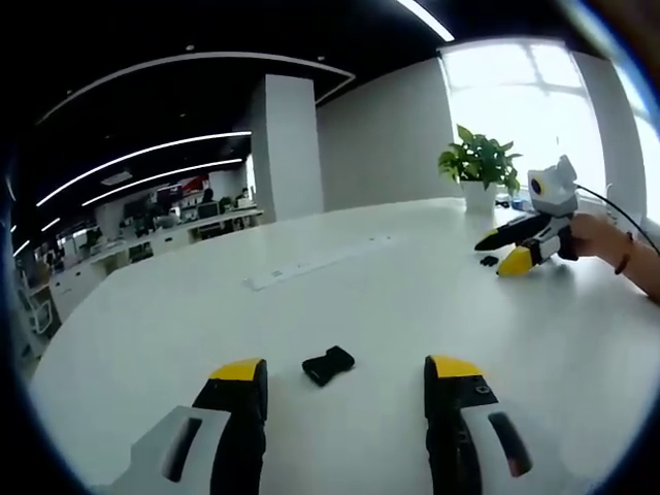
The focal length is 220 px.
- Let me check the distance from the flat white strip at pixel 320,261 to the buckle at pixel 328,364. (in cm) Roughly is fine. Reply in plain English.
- Straight-line distance, the flat white strip at pixel 320,261 to the buckle at pixel 328,364: 21 cm.
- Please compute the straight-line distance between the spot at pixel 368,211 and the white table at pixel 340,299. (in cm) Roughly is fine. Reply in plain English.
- The real-world distance between the spot at pixel 368,211 and the white table at pixel 340,299 is approximately 65 cm.
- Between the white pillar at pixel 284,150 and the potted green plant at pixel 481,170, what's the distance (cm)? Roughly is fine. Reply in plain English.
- Between the white pillar at pixel 284,150 and the potted green plant at pixel 481,170, the distance is 236 cm.
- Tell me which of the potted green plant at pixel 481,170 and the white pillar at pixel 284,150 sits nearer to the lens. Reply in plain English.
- Of the potted green plant at pixel 481,170 and the white pillar at pixel 284,150, the one in front from the camera's view is the potted green plant.
